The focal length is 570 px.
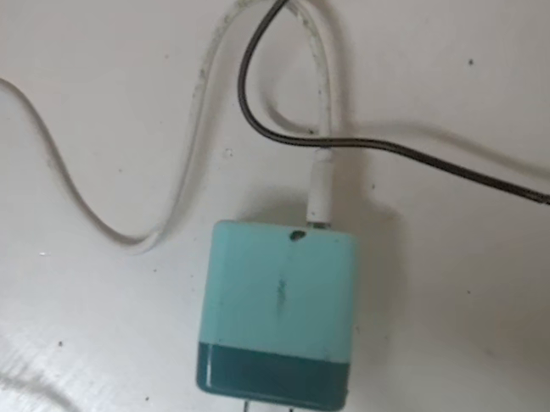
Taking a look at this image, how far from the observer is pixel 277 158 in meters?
0.183

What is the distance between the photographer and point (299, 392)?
150 millimetres

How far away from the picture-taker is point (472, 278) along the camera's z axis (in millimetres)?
177

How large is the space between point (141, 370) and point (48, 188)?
0.214ft

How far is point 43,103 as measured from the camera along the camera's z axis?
0.623 ft

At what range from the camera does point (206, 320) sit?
15.4cm

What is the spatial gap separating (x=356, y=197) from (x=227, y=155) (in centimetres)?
4.2

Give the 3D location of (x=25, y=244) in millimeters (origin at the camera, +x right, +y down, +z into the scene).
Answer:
(-85, 12, 185)

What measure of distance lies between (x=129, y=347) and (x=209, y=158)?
0.206 feet

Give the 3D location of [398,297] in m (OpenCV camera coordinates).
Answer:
(0.036, 0.026, 0.177)

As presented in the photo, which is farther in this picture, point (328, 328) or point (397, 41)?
point (397, 41)

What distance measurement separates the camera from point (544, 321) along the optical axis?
0.174m

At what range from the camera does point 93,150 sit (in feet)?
0.613

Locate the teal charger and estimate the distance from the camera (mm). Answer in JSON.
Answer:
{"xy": [278, 314], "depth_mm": 152}

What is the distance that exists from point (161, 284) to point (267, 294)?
45 mm

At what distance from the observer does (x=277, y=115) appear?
0.185 metres

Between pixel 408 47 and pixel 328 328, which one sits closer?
pixel 328 328
